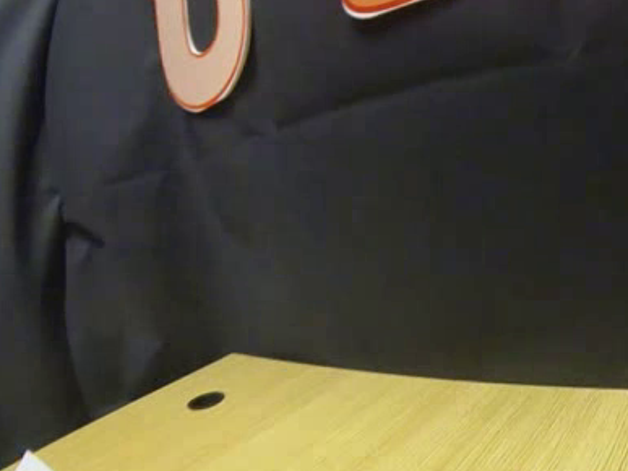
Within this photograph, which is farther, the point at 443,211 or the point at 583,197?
the point at 443,211

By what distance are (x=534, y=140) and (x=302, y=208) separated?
284 mm

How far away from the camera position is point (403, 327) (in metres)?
0.54

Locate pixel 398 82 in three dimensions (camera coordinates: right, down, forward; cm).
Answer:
(6.1, -14.3, 42.0)

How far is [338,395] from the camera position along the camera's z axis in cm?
58.5

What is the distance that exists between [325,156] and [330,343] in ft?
0.89

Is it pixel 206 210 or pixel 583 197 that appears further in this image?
pixel 206 210

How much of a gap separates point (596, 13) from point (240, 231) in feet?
1.69

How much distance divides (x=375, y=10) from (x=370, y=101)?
0.298 ft

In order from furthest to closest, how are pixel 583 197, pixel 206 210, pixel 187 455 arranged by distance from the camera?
1. pixel 206 210
2. pixel 187 455
3. pixel 583 197

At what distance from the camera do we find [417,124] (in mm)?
423

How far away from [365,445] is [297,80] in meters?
0.39

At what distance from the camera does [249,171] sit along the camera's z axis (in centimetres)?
62.5

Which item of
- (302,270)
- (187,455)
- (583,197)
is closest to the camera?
(583,197)

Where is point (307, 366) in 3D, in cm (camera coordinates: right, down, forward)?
(-1.8, 19.9, 71.9)

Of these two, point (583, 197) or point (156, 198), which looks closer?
point (583, 197)

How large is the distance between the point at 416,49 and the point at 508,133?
112 millimetres

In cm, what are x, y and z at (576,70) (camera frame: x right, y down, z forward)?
(16.6, -13.2, 30.9)

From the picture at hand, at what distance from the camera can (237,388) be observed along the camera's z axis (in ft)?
2.29

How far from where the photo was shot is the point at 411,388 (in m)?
0.55

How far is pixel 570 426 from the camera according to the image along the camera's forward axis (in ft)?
1.20

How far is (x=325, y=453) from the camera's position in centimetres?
44.9

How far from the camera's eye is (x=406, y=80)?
41.5 cm
